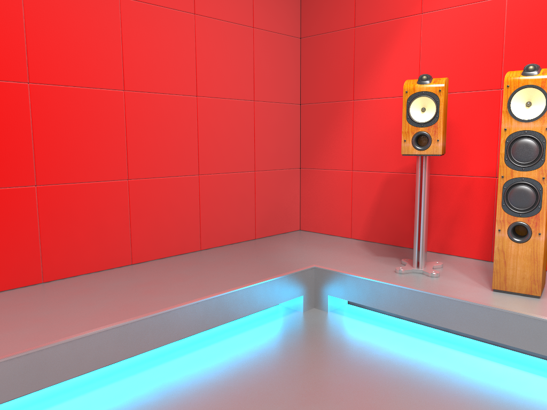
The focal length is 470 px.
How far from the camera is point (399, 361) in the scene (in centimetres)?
209

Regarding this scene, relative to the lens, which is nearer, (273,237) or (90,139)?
(90,139)

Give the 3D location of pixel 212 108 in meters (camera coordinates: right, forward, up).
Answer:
(-0.40, 3.10, 0.63)

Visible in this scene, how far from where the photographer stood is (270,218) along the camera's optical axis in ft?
11.8

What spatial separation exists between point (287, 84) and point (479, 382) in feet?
8.04

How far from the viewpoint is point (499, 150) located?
8.90ft

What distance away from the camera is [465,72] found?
2803 mm

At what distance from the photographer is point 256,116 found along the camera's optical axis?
11.1 ft

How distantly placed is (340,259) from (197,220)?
955 millimetres

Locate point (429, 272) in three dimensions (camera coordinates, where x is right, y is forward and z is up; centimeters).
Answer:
(83, 251, -36)

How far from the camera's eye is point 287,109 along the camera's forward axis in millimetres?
3612

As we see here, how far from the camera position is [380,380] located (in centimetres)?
192

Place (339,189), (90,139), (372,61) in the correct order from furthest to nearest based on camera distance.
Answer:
(339,189)
(372,61)
(90,139)

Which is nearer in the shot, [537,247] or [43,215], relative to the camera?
[537,247]

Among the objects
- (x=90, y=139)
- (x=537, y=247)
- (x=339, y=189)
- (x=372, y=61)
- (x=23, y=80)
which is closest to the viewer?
(x=537, y=247)

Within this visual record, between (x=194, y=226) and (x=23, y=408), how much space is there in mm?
1534

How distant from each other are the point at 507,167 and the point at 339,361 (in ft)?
3.81

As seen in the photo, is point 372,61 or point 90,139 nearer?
point 90,139

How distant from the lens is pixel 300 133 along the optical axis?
3752 millimetres

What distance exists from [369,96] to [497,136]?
2.97 ft

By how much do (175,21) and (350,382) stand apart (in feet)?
7.33

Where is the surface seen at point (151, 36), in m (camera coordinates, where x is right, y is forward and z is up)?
(-0.71, 2.74, 0.97)

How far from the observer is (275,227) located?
363 centimetres
